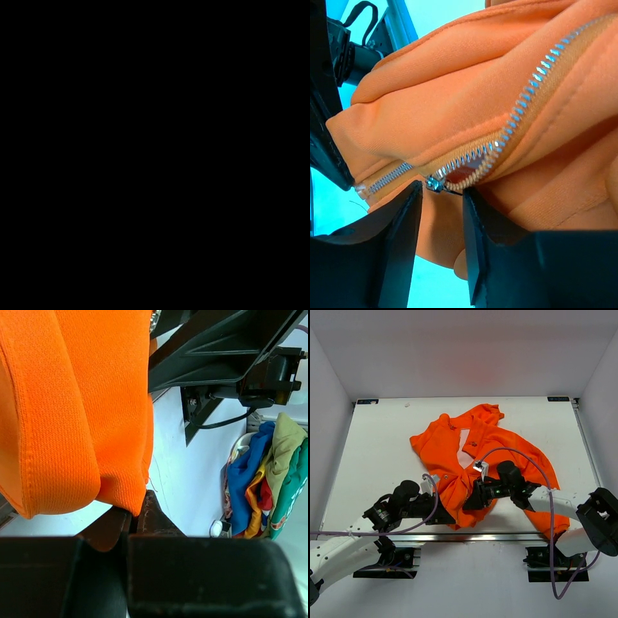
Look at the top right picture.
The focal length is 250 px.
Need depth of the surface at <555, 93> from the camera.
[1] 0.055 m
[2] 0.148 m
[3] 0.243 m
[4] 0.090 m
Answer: 4
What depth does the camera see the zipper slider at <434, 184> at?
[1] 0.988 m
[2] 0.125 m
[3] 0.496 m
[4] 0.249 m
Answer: 2
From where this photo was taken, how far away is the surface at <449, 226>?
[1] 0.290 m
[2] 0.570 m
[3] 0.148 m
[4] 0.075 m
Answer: 3
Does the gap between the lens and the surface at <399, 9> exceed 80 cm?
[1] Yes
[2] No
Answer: 2
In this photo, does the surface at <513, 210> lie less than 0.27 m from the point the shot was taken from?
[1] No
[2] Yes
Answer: 2
